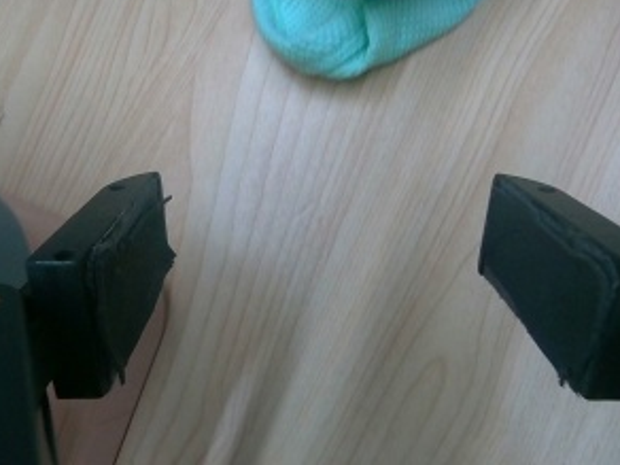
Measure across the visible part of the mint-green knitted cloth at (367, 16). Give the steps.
Real size ≈ 7.9 cm
Endpoints: (255, 16), (466, 16)
Size in the image = 466 - 255 = 211 px
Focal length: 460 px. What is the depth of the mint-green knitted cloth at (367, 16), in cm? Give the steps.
Distance = focal length * real size / size in the image = 460 * 7.9 / 211 = 17.2 cm
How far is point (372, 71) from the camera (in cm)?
17.3
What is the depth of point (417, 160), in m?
0.163
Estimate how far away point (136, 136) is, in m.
0.201
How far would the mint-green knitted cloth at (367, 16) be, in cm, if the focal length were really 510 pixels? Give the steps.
Distance = focal length * real size / size in the image = 510 * 7.9 / 211 = 19.1 cm
